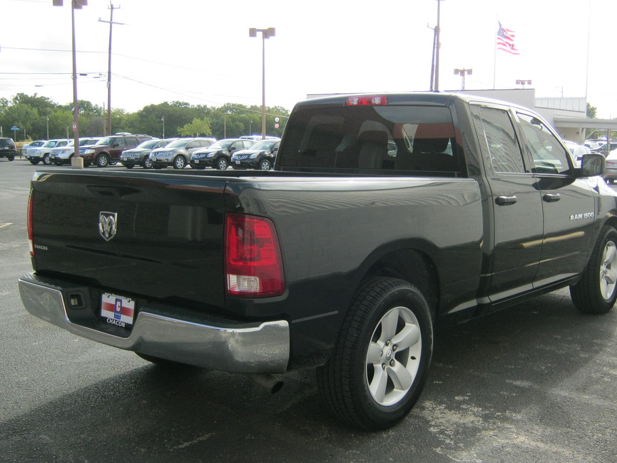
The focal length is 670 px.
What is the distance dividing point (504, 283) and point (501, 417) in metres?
1.13

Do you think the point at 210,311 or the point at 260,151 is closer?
the point at 210,311

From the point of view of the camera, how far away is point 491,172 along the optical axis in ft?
14.3

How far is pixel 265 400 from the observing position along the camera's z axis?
154 inches

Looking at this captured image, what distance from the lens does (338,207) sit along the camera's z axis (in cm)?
320

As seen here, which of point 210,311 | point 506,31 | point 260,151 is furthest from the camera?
point 506,31

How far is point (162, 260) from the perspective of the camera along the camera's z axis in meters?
3.12

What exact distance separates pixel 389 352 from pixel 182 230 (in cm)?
129

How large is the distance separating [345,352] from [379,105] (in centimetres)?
206

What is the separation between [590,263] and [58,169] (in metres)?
4.27

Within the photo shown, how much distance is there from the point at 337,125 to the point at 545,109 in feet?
215

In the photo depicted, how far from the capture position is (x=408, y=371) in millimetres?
3624

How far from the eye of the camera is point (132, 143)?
4010 centimetres

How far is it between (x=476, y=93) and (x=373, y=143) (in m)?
48.7

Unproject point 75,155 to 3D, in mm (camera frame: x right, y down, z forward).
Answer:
(-13210, -4295, 37741)

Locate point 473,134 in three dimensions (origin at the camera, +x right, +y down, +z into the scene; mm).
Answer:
(1068, -627, 4303)

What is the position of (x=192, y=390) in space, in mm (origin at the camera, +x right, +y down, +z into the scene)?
(-710, 970, 4078)

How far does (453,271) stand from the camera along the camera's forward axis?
4.02 metres

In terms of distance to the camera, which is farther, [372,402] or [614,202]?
[614,202]

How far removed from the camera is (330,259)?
124 inches

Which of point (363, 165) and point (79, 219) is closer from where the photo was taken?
point (79, 219)

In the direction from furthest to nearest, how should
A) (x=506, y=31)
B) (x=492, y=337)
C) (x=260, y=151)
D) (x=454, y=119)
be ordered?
(x=506, y=31) → (x=260, y=151) → (x=492, y=337) → (x=454, y=119)

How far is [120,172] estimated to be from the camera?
3378mm
